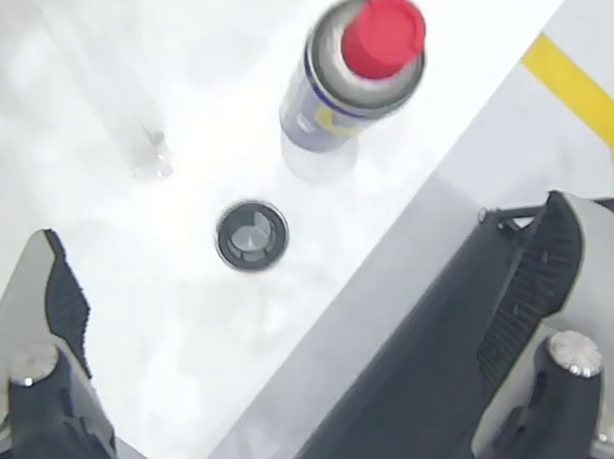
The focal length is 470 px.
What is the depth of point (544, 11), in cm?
42.3
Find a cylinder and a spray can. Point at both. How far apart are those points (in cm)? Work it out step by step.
Cylinder: at (251, 236), depth: about 37.7 cm
Spray can: at (355, 76), depth: about 23.5 cm
Difference across the image: about 11.4 cm
Depth difference = 37.7 - 23.5 = 14.2 cm
Straight-line distance = sqrt(difference across the image^2 + depth difference^2) = sqrt(11.4^2 + 14.2^2) = 18.2 cm
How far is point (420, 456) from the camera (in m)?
0.891
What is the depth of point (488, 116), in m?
1.116
